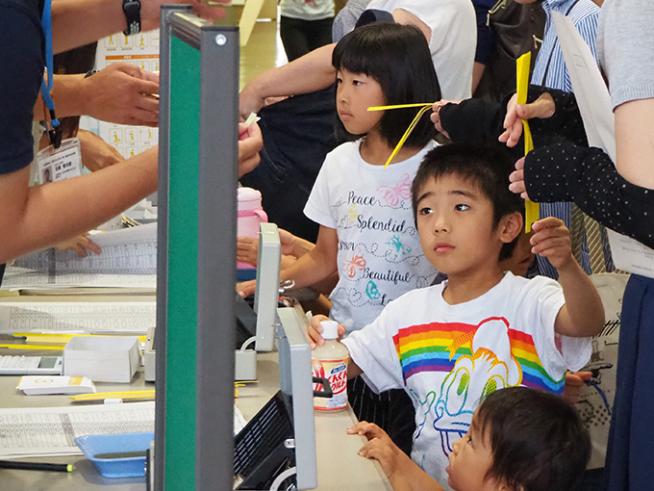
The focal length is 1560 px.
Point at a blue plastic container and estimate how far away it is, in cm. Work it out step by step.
Position in the image: (115, 449)
Opposite edges: (74, 442), (145, 457)
Size in the image = sqrt((145 - 74)**2 + (457 - 442)**2) = 73 px
Actual size ~ 8.9 cm
Depth = focal length * actual size / size in the image = 1560 * 8.9 / 73 = 190.2 cm
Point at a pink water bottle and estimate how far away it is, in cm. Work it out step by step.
Position in the image: (248, 221)
Opposite edges: (245, 279), (249, 187)
Size in the image = sqrt((249 - 245)**2 + (279 - 187)**2) = 92 px
Actual size ~ 16.7 cm
Depth = focal length * actual size / size in the image = 1560 * 16.7 / 92 = 283.2 cm
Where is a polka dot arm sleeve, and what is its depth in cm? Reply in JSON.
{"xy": [604, 193], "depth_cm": 187.3}
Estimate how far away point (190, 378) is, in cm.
129.8
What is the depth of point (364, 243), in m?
2.705
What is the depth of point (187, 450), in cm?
131.0
